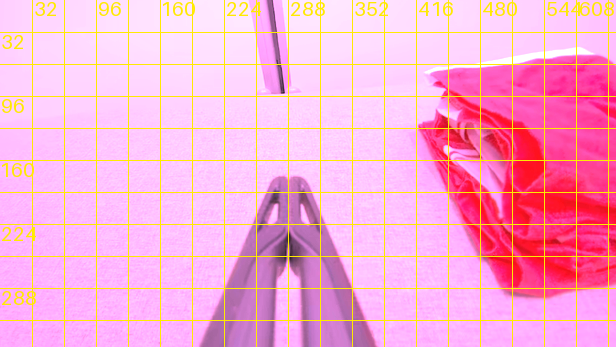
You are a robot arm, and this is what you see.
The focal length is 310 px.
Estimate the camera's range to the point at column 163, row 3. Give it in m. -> About 0.602 metres from the camera.
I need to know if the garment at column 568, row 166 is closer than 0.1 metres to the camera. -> nope
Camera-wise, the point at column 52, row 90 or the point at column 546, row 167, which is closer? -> The point at column 546, row 167 is nearer.
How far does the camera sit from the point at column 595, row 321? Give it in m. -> Somewhere near 0.164 metres.
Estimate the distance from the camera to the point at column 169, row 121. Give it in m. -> Depth: 0.376 metres.
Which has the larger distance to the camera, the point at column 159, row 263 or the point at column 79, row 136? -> I'd go with the point at column 79, row 136.
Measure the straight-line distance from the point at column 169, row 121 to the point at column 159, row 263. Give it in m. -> That's roughly 0.226 metres.
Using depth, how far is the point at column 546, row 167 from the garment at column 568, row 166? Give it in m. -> 0.015 metres
